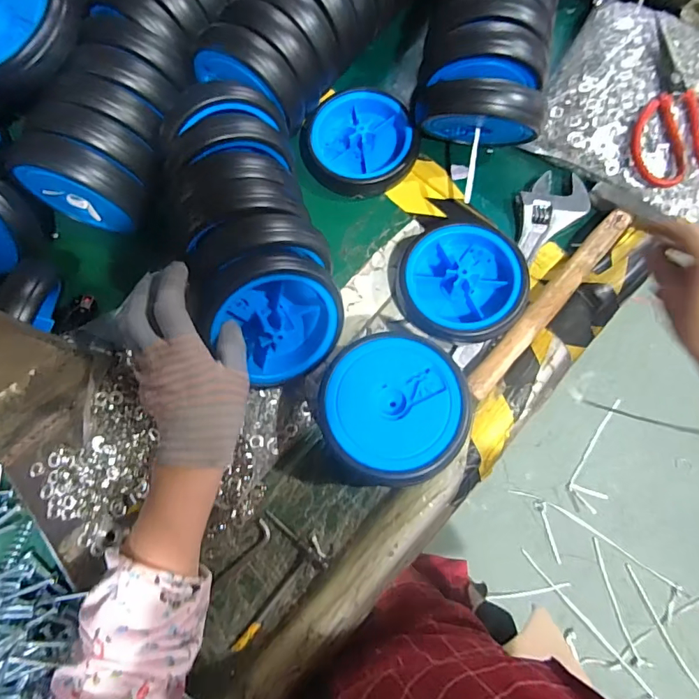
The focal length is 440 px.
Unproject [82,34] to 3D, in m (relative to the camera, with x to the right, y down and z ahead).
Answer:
(-0.263, -0.309, 0.408)

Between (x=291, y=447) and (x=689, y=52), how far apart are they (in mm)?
621

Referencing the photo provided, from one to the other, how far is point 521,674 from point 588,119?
1.760 ft

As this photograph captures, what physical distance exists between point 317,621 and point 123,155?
1.561 feet

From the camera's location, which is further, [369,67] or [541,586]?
[541,586]

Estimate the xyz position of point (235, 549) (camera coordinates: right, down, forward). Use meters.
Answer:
(-0.111, 0.192, 0.438)

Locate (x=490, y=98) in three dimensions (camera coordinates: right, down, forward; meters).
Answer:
(0.142, -0.255, 0.439)

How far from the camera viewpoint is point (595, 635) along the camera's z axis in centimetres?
103.3

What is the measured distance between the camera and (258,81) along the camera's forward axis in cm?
43.2

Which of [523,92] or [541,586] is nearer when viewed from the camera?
[523,92]

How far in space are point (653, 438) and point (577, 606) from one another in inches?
16.60

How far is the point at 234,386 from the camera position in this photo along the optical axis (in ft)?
1.17

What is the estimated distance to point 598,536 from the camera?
3.556 feet

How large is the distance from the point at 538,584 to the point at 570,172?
3.080 ft

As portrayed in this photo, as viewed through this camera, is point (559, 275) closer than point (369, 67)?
Yes

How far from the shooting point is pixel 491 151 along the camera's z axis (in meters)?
0.54

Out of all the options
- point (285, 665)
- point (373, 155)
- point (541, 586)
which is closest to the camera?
point (285, 665)

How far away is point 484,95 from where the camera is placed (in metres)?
0.44

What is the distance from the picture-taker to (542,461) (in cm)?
111.7

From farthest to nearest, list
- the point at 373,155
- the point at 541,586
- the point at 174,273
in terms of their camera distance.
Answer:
the point at 541,586 → the point at 373,155 → the point at 174,273

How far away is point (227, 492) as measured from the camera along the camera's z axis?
43.7 centimetres

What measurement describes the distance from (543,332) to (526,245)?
103mm

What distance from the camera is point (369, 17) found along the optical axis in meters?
0.48
